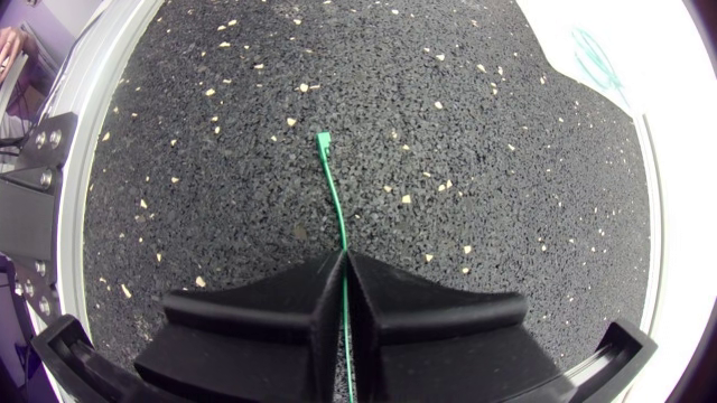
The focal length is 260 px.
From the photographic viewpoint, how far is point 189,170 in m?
0.118

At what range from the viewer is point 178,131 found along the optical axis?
121mm

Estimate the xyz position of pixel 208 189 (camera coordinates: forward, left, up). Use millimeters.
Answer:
(117, 71, 0)

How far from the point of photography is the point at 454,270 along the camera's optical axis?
11.8 cm

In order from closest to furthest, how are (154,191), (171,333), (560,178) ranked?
(171,333)
(154,191)
(560,178)

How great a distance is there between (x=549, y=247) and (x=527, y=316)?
1.83 inches

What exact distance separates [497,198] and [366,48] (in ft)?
0.389

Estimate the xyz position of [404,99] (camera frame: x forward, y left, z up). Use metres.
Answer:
(0.134, -0.032, 0.050)

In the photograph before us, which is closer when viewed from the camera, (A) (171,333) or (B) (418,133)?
(A) (171,333)

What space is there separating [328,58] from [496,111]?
0.111 meters

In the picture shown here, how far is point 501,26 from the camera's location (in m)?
0.160

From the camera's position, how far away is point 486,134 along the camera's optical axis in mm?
135

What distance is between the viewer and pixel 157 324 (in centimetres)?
9.9

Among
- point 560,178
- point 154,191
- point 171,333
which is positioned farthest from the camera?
point 560,178

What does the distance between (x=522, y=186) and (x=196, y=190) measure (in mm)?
187

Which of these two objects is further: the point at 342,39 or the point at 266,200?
the point at 342,39

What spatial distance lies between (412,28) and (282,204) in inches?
5.64

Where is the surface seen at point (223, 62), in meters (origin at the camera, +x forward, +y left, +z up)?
(0.132, 0.078, 0.080)

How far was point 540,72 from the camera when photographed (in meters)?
0.153

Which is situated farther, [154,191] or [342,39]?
[342,39]

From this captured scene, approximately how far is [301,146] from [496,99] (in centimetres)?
12.9

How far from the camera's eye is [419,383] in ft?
0.093

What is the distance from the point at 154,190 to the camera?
11.4 centimetres
